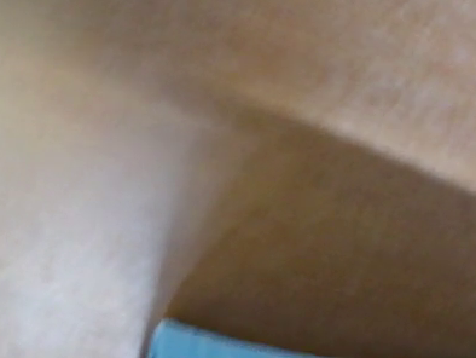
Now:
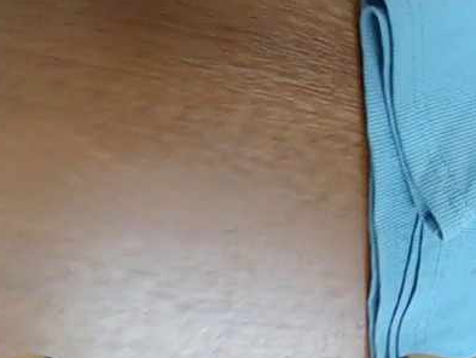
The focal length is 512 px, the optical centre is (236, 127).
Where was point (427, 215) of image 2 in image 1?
out of view
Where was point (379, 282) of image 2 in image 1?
out of view
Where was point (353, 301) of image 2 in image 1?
out of view
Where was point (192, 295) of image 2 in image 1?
out of view
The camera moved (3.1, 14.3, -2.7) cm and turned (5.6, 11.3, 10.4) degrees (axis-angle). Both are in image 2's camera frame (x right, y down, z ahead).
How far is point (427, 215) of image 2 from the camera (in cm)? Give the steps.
In image 1: out of view, so can't triangulate
Depth ≈ 21.0 cm
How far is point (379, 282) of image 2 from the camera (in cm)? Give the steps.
In image 1: out of view, so can't triangulate
Depth ≈ 20.8 cm
